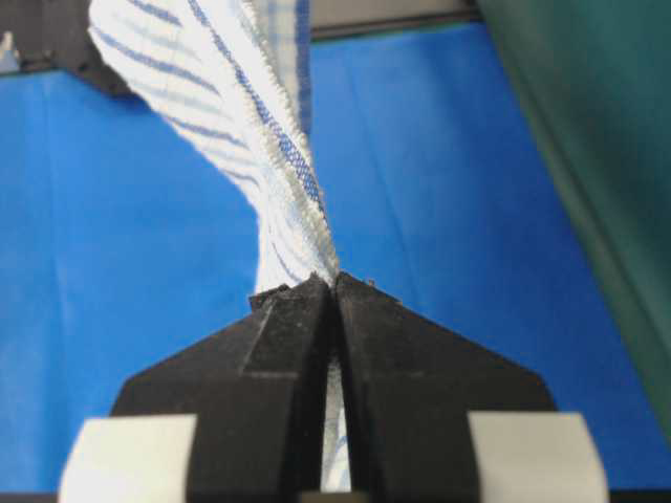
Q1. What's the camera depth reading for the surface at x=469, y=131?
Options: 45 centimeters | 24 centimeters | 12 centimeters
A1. 45 centimeters

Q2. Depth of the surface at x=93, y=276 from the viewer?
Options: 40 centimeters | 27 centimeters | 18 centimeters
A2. 40 centimeters

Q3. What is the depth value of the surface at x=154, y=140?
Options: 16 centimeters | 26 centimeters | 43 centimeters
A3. 43 centimeters

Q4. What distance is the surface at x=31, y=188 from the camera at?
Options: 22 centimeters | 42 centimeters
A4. 42 centimeters

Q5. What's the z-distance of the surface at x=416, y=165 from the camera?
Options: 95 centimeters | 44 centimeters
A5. 44 centimeters

